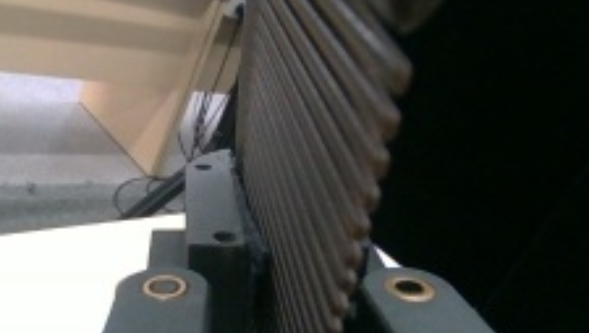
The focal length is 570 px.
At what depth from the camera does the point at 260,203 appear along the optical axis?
0.10 meters

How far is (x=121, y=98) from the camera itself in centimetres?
196.5

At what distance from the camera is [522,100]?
1.15 m

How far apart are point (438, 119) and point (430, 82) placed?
0.08 metres

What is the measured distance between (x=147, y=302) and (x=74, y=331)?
10.39 inches

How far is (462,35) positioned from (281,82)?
118.7cm

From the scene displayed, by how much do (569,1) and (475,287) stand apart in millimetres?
553

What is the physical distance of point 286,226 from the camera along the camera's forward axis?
8.3cm

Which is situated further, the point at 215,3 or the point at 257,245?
the point at 215,3

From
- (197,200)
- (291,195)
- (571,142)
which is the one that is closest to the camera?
(291,195)

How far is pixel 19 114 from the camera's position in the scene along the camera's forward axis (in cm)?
188.1

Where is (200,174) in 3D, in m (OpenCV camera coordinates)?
(-0.021, 0.002, 0.126)

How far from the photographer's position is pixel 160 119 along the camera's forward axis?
1.84m

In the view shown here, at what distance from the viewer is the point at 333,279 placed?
0.216 feet

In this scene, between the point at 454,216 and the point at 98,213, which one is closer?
the point at 454,216

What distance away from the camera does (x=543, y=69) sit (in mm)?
1124

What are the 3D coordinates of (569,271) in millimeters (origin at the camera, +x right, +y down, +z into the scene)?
(488, 192, 1118)

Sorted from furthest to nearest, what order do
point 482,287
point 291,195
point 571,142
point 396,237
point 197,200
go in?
1. point 396,237
2. point 482,287
3. point 571,142
4. point 197,200
5. point 291,195

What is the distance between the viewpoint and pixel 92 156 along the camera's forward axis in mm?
1843

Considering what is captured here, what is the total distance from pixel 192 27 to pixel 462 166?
36.25 inches

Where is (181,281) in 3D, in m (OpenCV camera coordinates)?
(-0.016, 0.016, 0.077)

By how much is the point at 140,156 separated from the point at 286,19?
1.90 m

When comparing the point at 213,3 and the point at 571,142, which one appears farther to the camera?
the point at 213,3
